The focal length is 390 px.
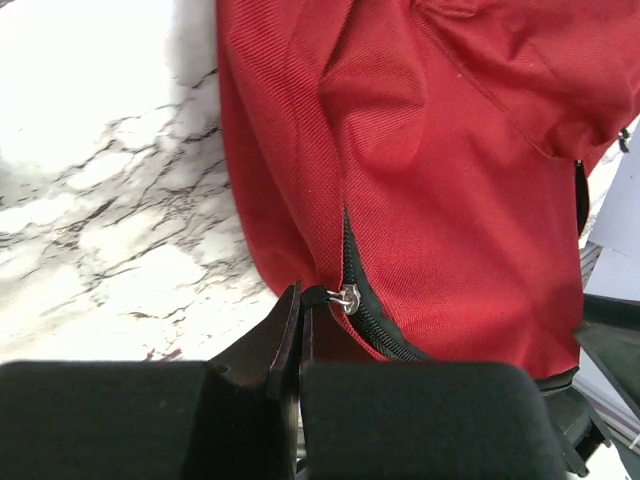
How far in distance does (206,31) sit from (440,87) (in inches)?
4.88

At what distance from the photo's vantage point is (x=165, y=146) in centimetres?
15.9

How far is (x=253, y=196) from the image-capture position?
16.7 centimetres

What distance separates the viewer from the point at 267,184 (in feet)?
0.525

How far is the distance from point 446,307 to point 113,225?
0.529 ft

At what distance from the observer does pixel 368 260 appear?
163 millimetres

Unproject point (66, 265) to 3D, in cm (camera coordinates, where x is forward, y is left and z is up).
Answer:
(15.7, 10.4, -0.8)

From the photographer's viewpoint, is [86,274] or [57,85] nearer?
[57,85]

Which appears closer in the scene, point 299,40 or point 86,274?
point 299,40

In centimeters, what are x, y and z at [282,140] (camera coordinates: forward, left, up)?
(13.7, 1.4, 3.7)

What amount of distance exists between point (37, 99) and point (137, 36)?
3.9cm

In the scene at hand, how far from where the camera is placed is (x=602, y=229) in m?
0.601

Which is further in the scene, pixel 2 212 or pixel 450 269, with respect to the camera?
pixel 450 269

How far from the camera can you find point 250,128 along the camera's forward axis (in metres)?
0.154

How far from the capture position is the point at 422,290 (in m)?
0.189

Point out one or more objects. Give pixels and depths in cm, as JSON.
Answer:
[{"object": "red cloth", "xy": [450, 150], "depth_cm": 22.5}, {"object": "black zipper", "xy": [375, 331], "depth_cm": 15.1}]

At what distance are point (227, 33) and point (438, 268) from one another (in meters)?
0.142

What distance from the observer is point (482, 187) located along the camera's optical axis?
0.791 feet
